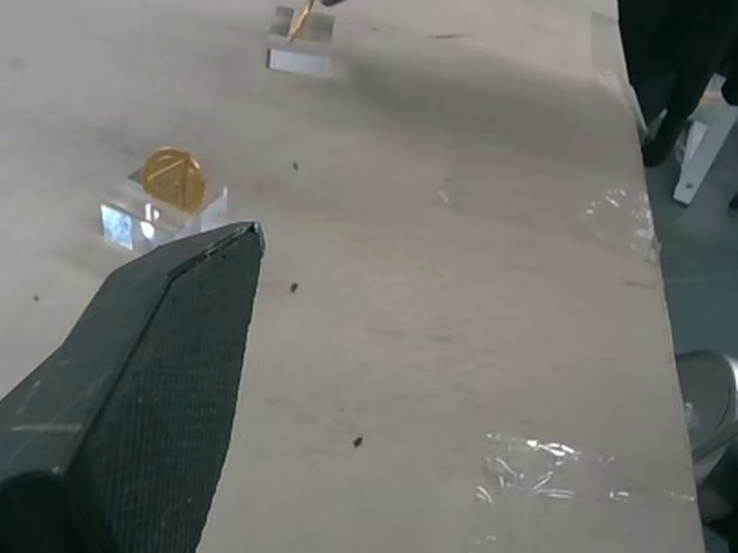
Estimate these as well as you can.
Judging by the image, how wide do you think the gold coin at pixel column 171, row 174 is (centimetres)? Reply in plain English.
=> From the image, the width of the gold coin at pixel column 171, row 174 is estimated at 2.1 centimetres.
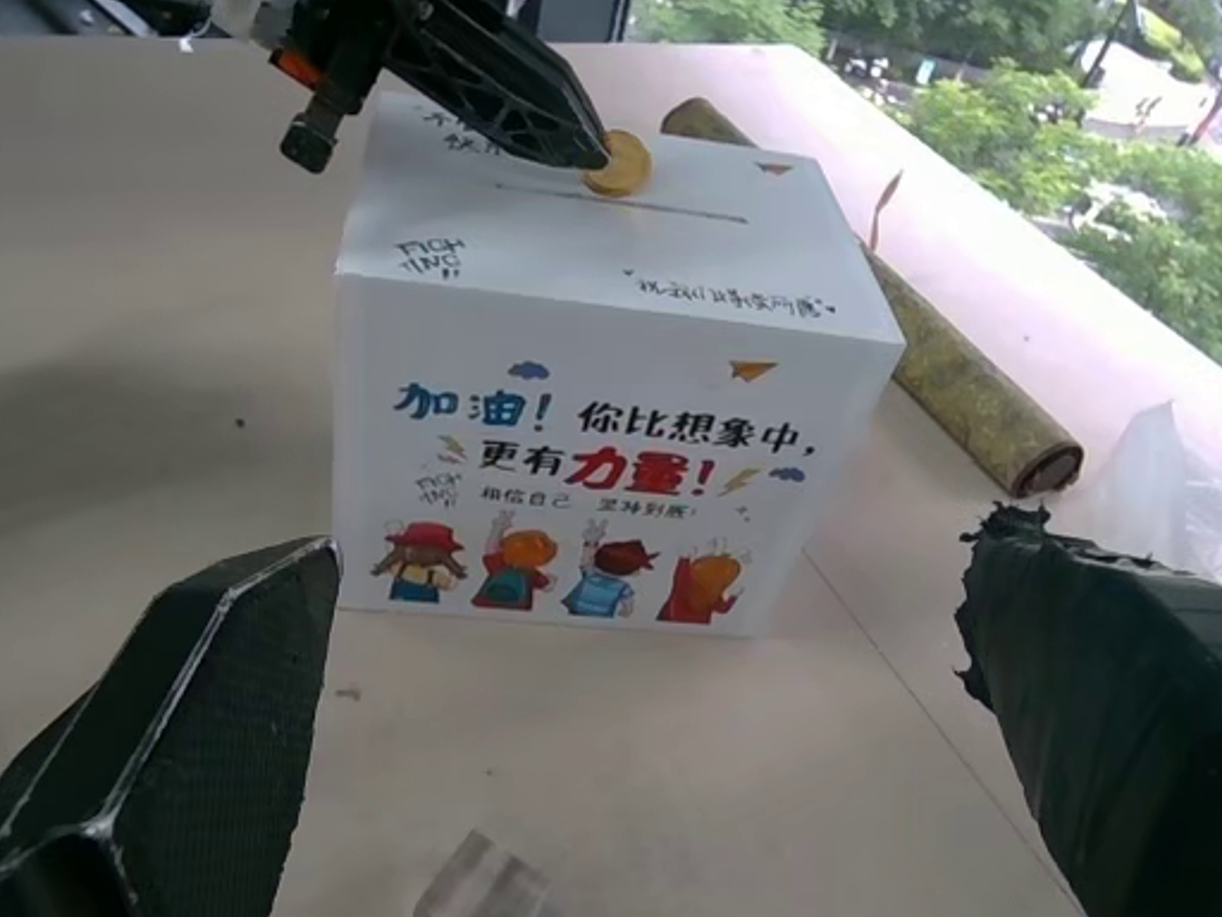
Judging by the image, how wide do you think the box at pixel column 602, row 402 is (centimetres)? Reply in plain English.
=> From the image, the width of the box at pixel column 602, row 402 is estimated at 17.4 centimetres.
